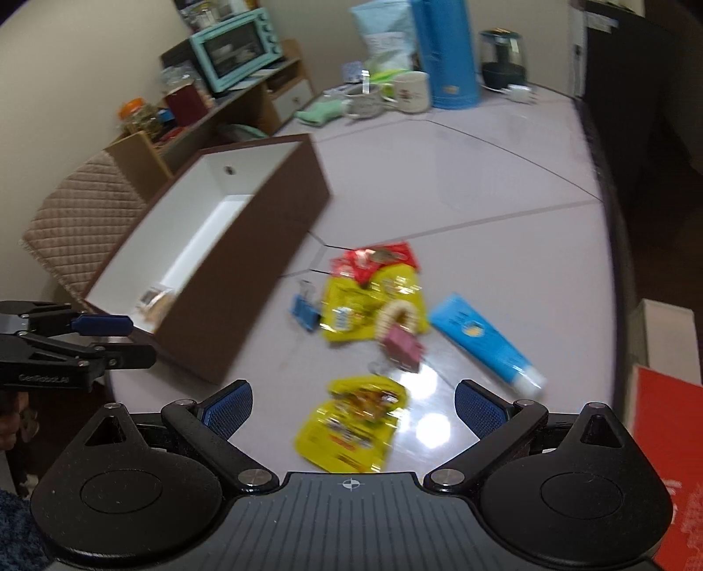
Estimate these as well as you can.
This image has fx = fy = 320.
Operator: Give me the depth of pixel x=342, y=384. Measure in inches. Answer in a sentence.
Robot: Pixel x=342, y=384 appears at a camera distance of 12.3 inches.
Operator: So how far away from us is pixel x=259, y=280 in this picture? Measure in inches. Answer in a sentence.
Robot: Along the camera's viewing axis, pixel x=259, y=280 is 15.5 inches out.
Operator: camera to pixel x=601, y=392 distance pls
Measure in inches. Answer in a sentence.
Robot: Measured from the camera, pixel x=601, y=392 is 9.7 inches away.
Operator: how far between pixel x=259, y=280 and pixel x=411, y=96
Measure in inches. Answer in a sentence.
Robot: A straight line from pixel x=259, y=280 to pixel x=411, y=96 would be 20.5 inches long.
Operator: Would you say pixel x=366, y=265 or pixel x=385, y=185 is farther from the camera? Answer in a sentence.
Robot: Of pixel x=366, y=265 and pixel x=385, y=185, the camera is farther from pixel x=385, y=185.
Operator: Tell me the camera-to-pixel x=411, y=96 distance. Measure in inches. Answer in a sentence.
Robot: From the viewpoint of this photo, pixel x=411, y=96 is 23.4 inches away.
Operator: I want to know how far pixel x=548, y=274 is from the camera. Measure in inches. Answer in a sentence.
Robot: Along the camera's viewing axis, pixel x=548, y=274 is 13.2 inches out.
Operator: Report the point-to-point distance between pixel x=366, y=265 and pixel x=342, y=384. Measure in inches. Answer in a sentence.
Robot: The distance separating pixel x=366, y=265 and pixel x=342, y=384 is roughly 5.6 inches.
